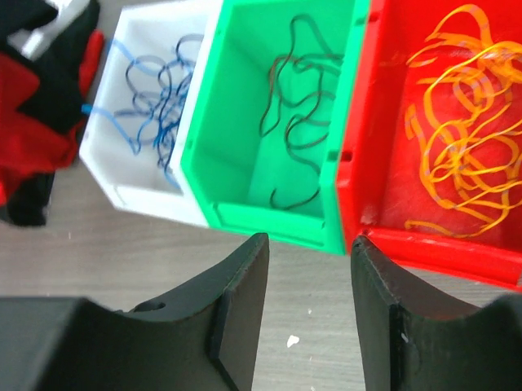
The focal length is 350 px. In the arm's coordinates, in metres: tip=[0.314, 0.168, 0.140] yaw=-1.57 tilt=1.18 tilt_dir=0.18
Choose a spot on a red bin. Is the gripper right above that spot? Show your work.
Red bin: at (512, 257)
Where the gripper would land: (380, 265)
Error right in the image ≈ 0.084 m
Error up in the image ≈ -0.002 m
Image right, in the arm's axes = (cos(yaw), sin(yaw)) = (cos(-1.57), sin(-1.57)) = (0.001, -1.000)
Image up, in the arm's axes = (-sin(yaw), cos(yaw)) = (1.000, 0.001)
Move = error right · image right + error up · image up = 0.084 · (0.001, -1.000) + (-0.002) · (1.000, 0.001) = (-0.002, -0.084) m
Goal = tip + move = (0.314, 0.168) + (-0.002, -0.084) = (0.312, 0.084) m
Distance to move = √((-0.002)² + (-0.084)²) = 0.084 m
Lined up (within 0.02 m)? 0.084 ≥ 0.02, so no
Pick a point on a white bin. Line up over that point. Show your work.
White bin: at (154, 24)
Where the gripper would land: (380, 265)
Error right in the image ≈ -0.173 m
Error up in the image ≈ 0.213 m
Image right, in the arm's axes = (cos(yaw), sin(yaw)) = (cos(-1.57), sin(-1.57)) = (0.001, -1.000)
Image up, in the arm's axes = (-sin(yaw), cos(yaw)) = (1.000, 0.001)
Move = error right · image right + error up · image up = -0.173 · (0.001, -1.000) + 0.213 · (1.000, 0.001) = (0.213, 0.173) m
Goal = tip + move = (0.314, 0.168) + (0.213, 0.173) = (0.527, 0.341) m
Distance to move = √(0.213² + 0.173²) = 0.274 m
Lined up before the move (within 0.02 m)? 0.274 ≥ 0.02, so no
